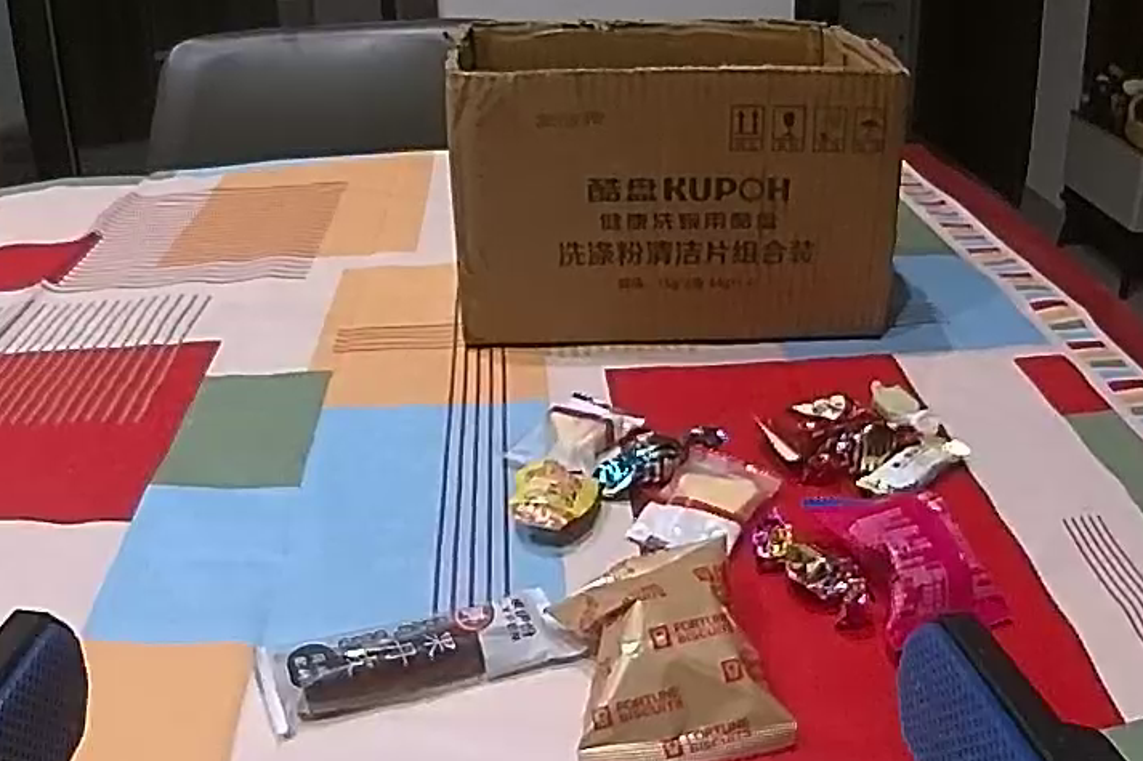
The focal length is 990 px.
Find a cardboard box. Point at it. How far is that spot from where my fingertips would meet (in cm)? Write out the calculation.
Where the fingertips would meet: at (489, 597), depth ≈ 13.1 cm
Cardboard box: at (642, 180), depth ≈ 48.2 cm
Forward = object depth - fingertip depth = 48.2 - 13.1 = 35.1 cm
Right of the fingertips ≈ 7.5 cm
Down from the fingertips ≈ -11.4 cm
Distance = √(forward² + right² + down²) = √(35.1² + 7.5² + (-11.4)²) = 37.7 cm
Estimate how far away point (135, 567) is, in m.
0.379
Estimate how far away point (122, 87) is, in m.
3.506
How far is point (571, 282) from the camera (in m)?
0.512
